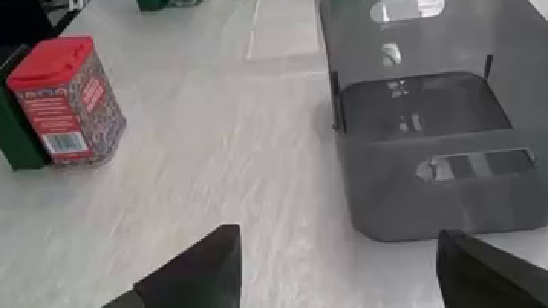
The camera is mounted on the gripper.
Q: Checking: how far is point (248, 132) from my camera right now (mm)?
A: About 401 mm.
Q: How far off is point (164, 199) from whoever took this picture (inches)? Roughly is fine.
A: Close to 14 in.
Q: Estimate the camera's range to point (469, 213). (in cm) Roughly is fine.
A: That's 27 cm.
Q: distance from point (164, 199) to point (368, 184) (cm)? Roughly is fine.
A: roughly 16 cm
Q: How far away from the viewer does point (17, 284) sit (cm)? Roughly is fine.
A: I'd say 31 cm.
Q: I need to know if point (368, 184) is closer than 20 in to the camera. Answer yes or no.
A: Yes
